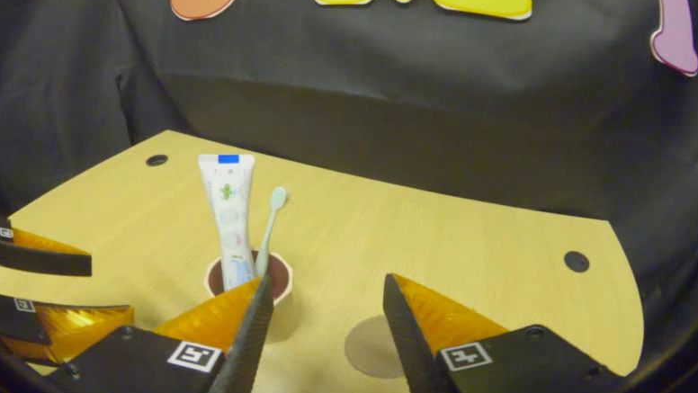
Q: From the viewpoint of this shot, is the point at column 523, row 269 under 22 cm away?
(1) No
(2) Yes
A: 1
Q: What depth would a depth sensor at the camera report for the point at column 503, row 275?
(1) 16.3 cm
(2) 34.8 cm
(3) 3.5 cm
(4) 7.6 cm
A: 2
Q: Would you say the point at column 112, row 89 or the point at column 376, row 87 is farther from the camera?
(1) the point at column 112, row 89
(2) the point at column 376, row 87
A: 1
